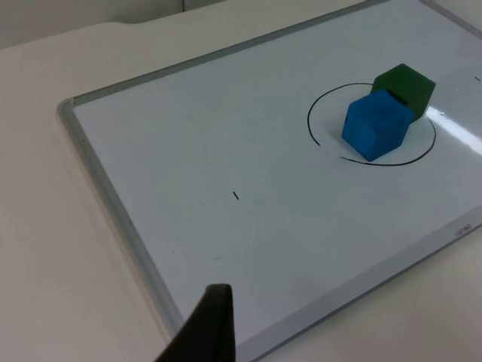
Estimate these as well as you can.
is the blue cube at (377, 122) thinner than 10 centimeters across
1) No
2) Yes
2)
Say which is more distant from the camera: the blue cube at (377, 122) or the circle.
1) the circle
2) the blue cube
1)
